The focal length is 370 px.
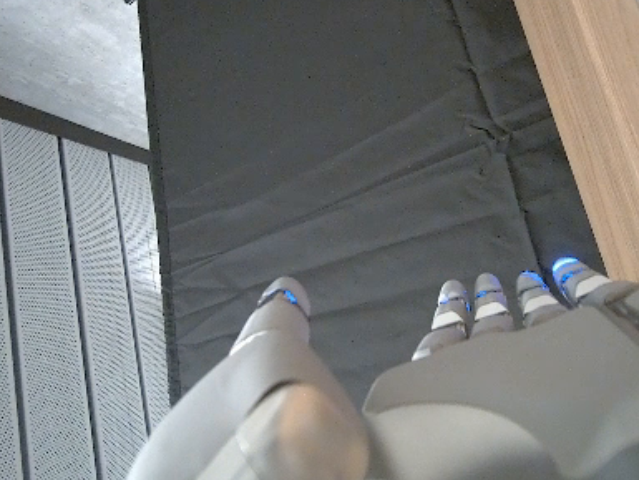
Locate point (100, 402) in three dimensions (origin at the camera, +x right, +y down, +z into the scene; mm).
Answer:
(-767, 541, 1509)

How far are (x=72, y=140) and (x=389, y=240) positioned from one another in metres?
1.589

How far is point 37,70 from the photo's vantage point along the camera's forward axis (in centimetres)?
144.9

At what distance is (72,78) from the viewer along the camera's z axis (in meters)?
1.495

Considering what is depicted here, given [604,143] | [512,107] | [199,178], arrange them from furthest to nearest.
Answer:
[199,178] > [512,107] > [604,143]

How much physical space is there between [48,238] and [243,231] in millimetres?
1087

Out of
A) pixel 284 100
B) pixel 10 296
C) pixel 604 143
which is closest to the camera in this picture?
pixel 604 143

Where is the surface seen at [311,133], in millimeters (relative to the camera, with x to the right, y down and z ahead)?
(-10, -197, 757)

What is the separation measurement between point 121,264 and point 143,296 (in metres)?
0.150

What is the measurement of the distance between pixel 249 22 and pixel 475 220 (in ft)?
2.180

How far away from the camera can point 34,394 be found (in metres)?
1.374

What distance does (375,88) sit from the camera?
0.683 m

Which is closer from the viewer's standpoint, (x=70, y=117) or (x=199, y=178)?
(x=199, y=178)

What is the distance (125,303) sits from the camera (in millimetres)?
1701

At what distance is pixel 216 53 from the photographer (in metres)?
0.927

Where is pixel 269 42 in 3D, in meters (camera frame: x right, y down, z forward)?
(-0.100, -0.397, 0.839)

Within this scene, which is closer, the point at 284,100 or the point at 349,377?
the point at 349,377

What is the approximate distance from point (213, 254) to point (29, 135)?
1183mm

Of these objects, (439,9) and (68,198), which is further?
(68,198)

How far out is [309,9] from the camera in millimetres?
787

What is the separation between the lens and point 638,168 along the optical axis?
0.860 ft

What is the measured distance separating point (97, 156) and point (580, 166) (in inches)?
73.79

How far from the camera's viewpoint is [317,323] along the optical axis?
71.4 centimetres
